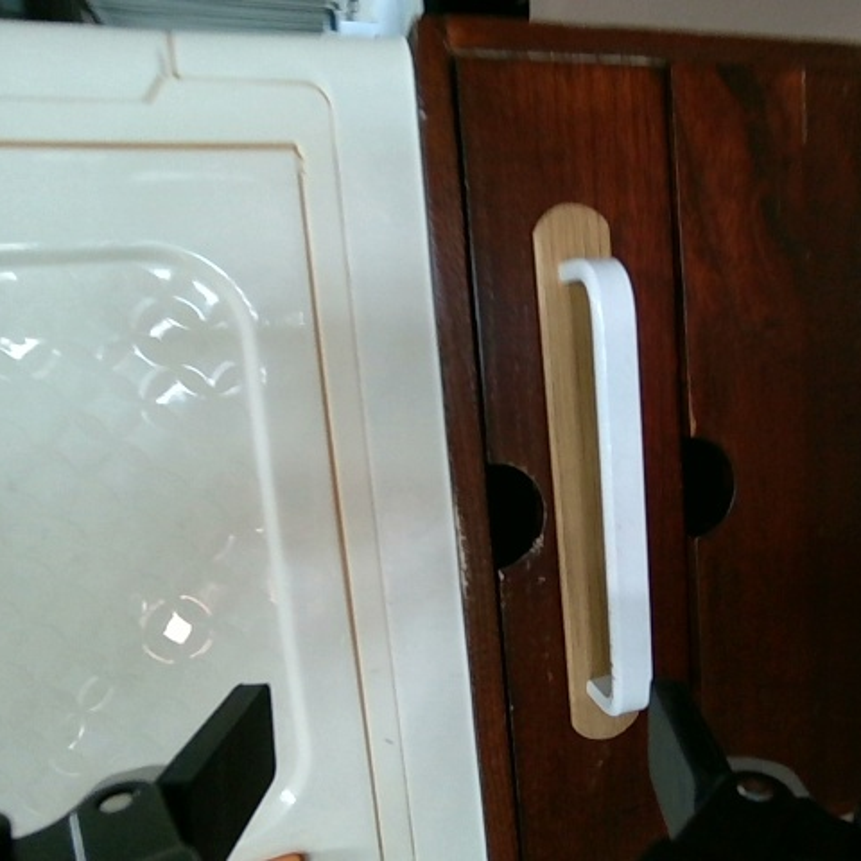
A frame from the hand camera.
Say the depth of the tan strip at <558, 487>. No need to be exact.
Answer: 263 millimeters
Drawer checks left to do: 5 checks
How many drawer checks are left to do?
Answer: There are 5 checks left to do.
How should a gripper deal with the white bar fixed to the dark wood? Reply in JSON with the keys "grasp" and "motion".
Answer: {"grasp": "close the fingers around the middle of the bar, across its narrow side", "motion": "pull gently and straight away from the wood"}
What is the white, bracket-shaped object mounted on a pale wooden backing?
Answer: It is a handle.
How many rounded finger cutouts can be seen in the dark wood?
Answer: There are two rounded cutouts in the dark wood.
